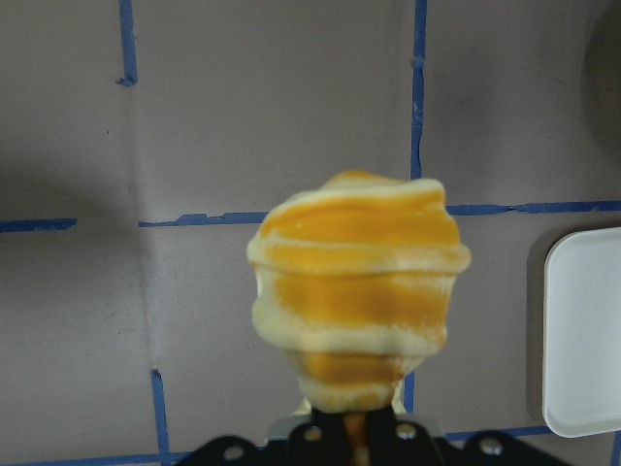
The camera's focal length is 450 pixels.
distance from camera to the surface at [432, 339]: 12.0 cm
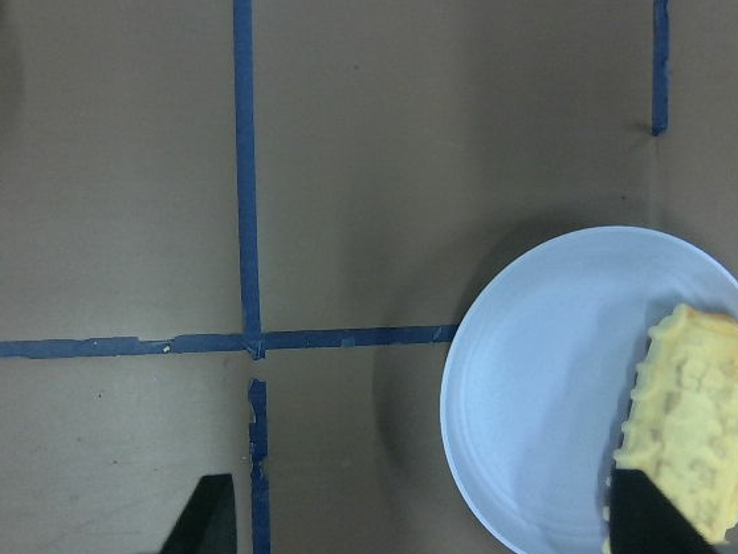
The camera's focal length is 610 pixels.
distance from camera to the surface at [13, 196]: 32.7 cm
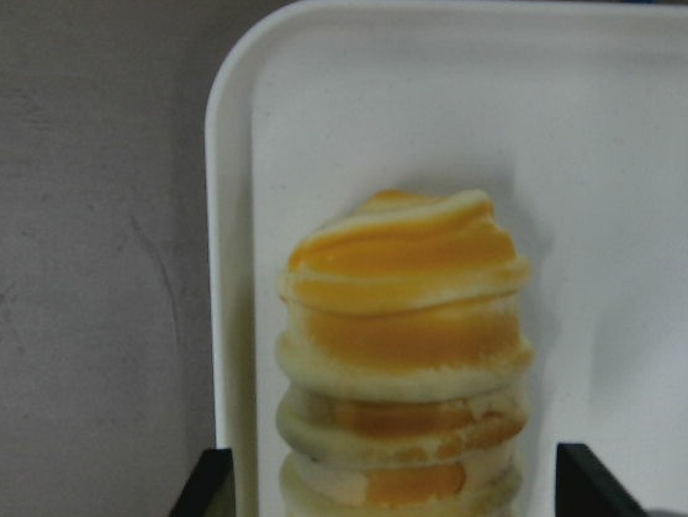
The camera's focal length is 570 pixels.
distance from camera to the surface at [262, 95]: 15.4 cm
